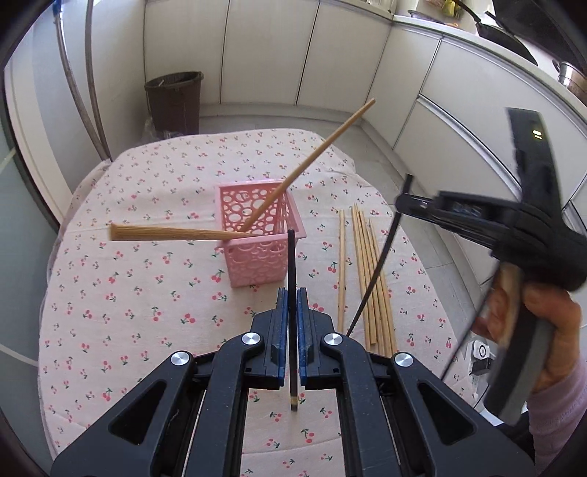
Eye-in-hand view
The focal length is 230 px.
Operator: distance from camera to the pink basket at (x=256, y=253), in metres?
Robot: about 0.204 metres
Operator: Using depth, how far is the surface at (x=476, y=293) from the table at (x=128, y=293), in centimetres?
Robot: about 92.7 centimetres
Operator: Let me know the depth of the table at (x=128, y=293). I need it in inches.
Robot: about 8.8 inches
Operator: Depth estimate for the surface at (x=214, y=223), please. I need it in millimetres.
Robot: about 311 millimetres
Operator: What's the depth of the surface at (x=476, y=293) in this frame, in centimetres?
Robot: about 58.3 centimetres
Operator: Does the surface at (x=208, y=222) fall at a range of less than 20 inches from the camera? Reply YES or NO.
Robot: YES
